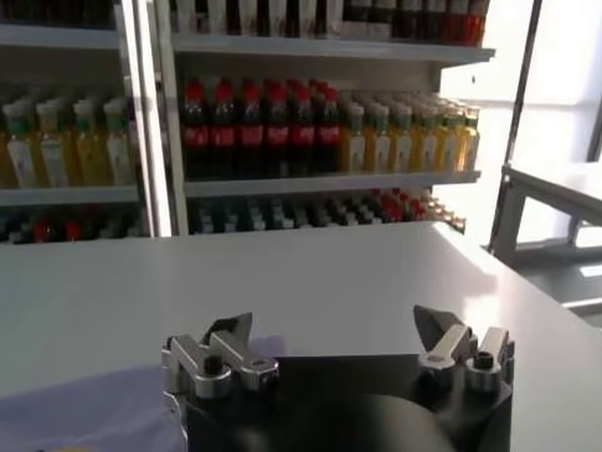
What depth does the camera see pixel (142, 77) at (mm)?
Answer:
885 mm
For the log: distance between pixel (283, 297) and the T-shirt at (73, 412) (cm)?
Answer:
21.3 cm
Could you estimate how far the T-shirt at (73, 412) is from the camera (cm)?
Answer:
29.8 cm
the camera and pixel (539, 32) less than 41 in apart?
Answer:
nope
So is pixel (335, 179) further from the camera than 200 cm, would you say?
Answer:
nope
